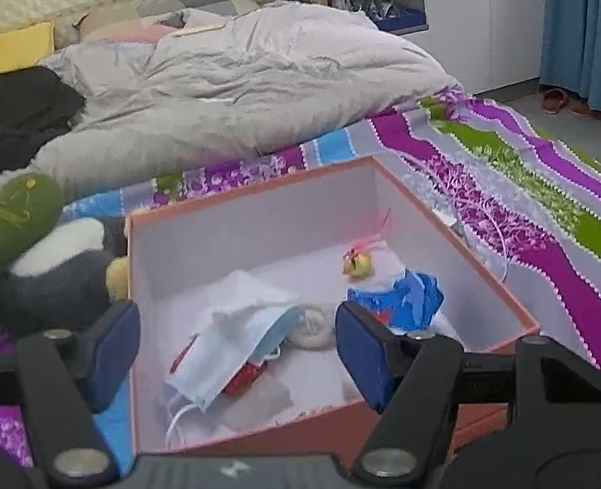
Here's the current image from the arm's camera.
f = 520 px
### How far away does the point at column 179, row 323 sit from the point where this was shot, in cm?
It's about 60.6 centimetres away.

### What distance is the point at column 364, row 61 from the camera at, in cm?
Roughly 116.1 centimetres.

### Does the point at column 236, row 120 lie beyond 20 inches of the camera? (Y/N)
Y

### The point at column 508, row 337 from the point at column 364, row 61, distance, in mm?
Close to 898 millimetres.

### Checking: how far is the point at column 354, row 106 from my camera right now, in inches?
Approximately 37.5 inches.

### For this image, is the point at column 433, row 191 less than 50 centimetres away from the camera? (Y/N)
N

